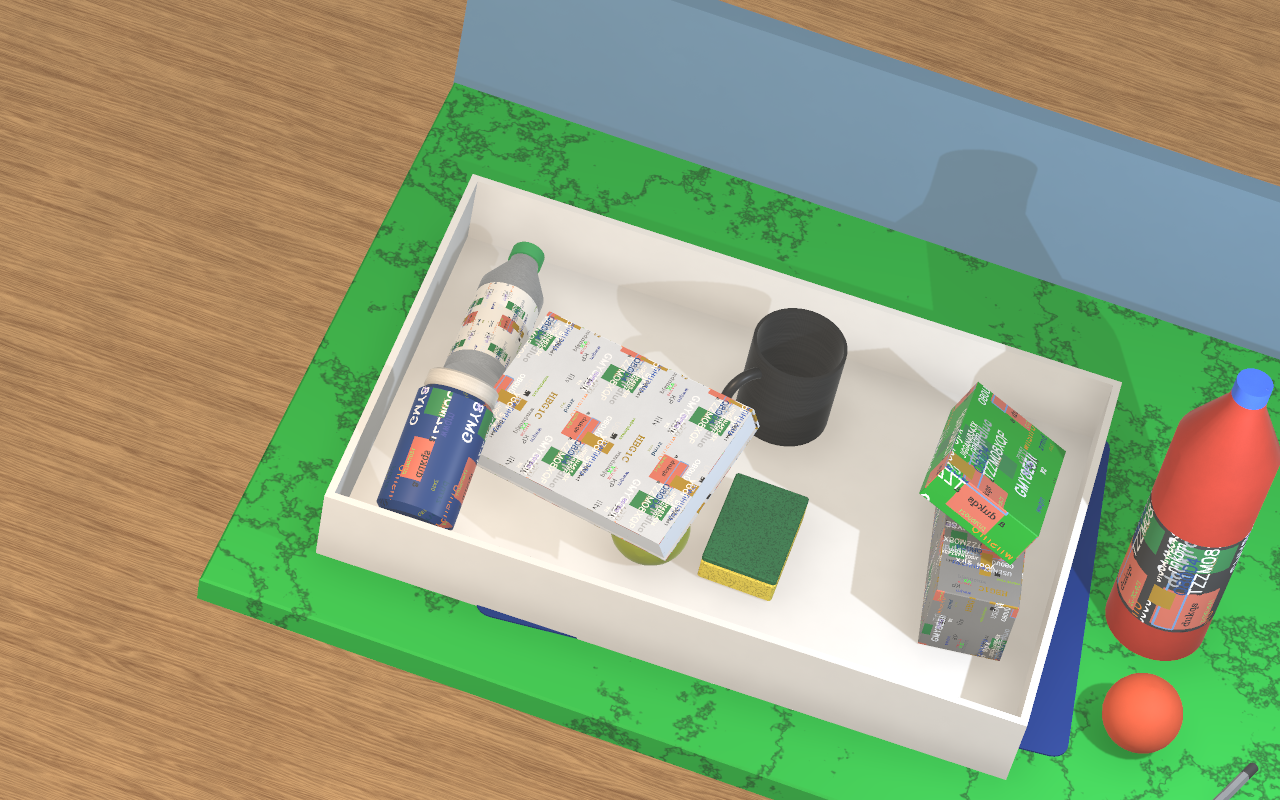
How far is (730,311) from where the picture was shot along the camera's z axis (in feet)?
11.296

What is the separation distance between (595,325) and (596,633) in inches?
13.89

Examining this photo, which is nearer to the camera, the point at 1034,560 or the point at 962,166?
the point at 1034,560

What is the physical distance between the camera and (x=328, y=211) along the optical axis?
448.9 cm

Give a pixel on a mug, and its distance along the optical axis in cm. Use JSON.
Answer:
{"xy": [791, 375], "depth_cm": 330.0}

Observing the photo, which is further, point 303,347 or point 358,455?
point 303,347

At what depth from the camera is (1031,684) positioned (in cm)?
314.2

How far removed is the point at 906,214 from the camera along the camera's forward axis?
3607 millimetres

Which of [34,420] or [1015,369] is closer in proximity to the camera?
[1015,369]

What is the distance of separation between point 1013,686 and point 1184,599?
16.0 cm

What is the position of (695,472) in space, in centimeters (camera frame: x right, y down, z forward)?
(4.6, 6.0, 318.2)

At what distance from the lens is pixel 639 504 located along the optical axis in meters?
3.177

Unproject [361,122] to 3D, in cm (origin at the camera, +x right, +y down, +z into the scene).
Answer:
(-33.1, -33.0, 459.2)

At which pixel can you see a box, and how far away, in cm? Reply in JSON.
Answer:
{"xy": [993, 473], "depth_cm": 320.8}

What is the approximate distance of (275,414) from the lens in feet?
14.029

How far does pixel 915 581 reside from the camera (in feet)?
10.789

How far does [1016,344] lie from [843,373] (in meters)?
0.173

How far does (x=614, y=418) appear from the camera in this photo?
3224mm

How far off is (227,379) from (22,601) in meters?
0.387
